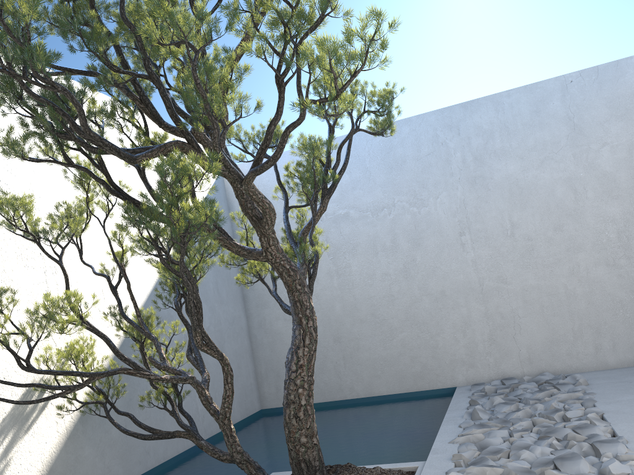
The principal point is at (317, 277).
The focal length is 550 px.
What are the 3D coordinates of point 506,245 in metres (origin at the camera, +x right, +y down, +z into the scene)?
(1.82, -0.31, 5.26)

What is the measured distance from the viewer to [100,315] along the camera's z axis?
3952 millimetres

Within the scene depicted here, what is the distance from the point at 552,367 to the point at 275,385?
9.30ft

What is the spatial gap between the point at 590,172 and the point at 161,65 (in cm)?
393

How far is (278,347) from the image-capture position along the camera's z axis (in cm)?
602

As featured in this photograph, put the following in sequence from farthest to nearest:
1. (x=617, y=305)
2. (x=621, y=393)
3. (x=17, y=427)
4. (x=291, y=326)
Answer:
(x=291, y=326), (x=617, y=305), (x=621, y=393), (x=17, y=427)

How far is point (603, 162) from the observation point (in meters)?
5.00

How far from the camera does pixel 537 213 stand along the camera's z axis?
17.0ft

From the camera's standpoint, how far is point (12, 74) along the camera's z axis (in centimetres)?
211

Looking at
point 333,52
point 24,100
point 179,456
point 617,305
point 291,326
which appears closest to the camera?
point 333,52

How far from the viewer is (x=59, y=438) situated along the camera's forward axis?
3.41 meters

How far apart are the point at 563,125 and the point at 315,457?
404cm

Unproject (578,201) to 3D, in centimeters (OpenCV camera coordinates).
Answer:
(242, -70, 506)

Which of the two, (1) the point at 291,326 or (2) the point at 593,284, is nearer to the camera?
(2) the point at 593,284

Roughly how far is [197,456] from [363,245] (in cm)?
262

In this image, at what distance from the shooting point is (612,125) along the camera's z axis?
16.3 feet

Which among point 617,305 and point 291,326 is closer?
point 617,305

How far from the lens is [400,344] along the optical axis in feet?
18.3

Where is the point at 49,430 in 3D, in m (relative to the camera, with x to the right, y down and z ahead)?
(-1.64, 0.94, 3.35)

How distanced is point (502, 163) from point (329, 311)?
2274mm

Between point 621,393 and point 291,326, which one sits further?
point 291,326

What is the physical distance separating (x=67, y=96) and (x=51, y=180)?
194 centimetres

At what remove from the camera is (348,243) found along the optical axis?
576cm
